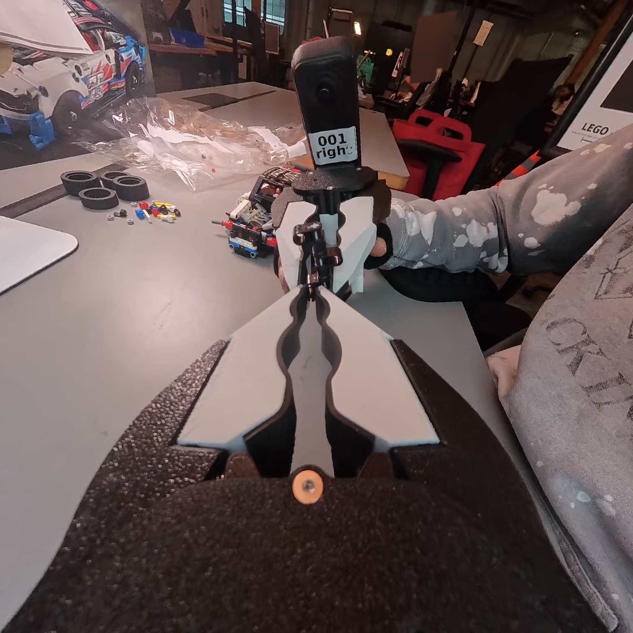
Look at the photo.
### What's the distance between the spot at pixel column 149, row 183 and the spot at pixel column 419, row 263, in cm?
46.2 cm.

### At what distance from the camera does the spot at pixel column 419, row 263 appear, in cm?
36.8 cm.

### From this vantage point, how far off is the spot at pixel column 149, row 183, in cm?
45.2 cm.

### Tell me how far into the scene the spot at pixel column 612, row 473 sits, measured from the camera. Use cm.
17.2 cm.

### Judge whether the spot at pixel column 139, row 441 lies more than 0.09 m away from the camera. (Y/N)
N.

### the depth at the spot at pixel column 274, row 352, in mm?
90 mm.

